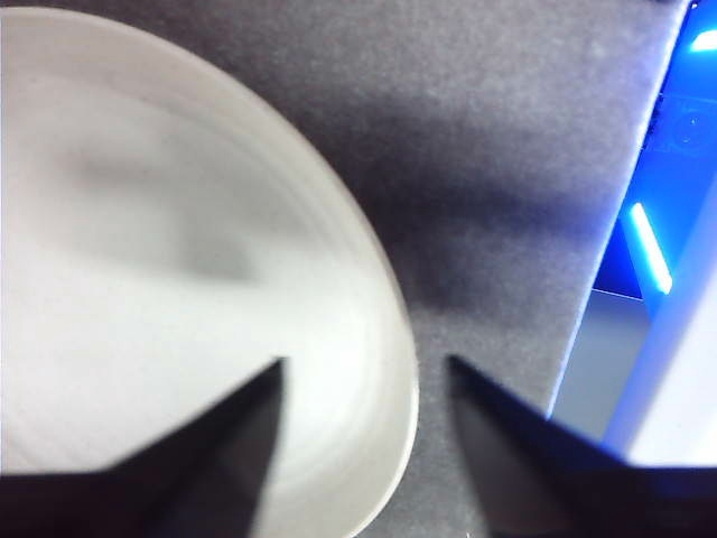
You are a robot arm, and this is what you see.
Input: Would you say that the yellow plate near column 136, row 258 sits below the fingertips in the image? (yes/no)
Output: no
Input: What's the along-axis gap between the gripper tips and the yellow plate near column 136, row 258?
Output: approx. 5.7 centimetres
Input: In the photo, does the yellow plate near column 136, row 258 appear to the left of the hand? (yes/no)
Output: yes
